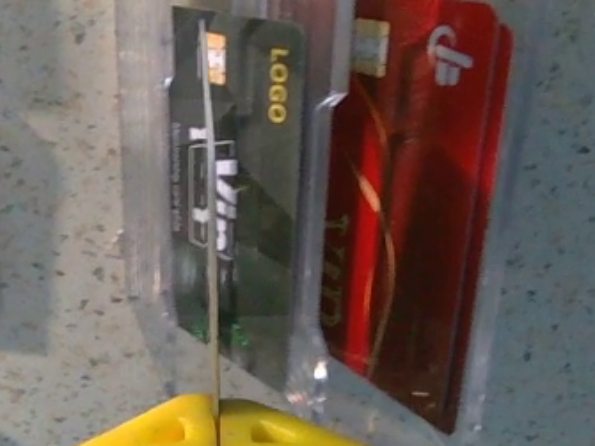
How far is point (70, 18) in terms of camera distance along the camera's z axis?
0.565 feet

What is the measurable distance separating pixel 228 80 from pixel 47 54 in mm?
61

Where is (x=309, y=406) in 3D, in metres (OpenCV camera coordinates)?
(0.002, 0.041, 0.161)

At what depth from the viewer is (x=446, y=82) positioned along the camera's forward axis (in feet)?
0.42

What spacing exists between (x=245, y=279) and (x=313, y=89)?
0.05 metres

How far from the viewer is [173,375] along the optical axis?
0.711 ft

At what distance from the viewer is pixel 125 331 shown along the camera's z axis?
8.33 inches

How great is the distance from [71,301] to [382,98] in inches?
4.66

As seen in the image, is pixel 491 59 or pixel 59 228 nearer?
pixel 491 59

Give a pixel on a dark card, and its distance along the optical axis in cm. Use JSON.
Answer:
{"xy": [261, 187], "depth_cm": 14.9}

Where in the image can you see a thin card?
(212, 223)

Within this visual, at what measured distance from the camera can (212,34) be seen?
5.75 inches

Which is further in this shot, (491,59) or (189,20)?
(189,20)

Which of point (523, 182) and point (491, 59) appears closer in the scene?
point (491, 59)

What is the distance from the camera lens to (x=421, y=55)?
0.13m

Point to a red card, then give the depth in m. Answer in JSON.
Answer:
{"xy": [421, 203], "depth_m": 0.140}

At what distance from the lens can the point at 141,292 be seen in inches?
7.84

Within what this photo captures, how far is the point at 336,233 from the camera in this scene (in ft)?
0.52

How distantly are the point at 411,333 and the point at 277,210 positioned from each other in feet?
0.12

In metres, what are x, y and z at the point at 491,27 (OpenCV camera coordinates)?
(0.032, -0.033, 0.120)
